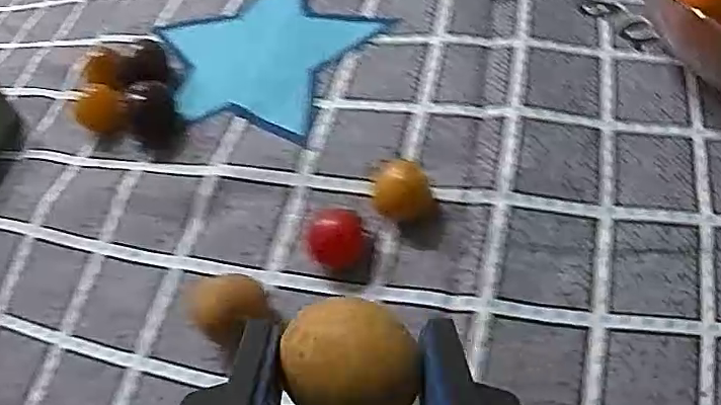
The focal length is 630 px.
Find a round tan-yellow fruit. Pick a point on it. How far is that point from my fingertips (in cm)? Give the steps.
Where the fingertips would meet: at (351, 357), depth: about 12.9 cm
Round tan-yellow fruit: at (352, 377), depth: about 10.5 cm
Forward = object depth - fingertip depth = 10.5 - 12.9 = -2.4 cm
Right of the fingertips: about 0.0 cm
Down from the fingertips: about -0.3 cm
Straight-line distance = sqrt(forward^2 + right^2 + down^2) = sqrt((-2.4)^2 + 0.0^2 + (-0.3)^2) = 2.4 cm
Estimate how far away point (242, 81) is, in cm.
29.0
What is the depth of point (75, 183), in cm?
27.1
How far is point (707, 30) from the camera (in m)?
0.202
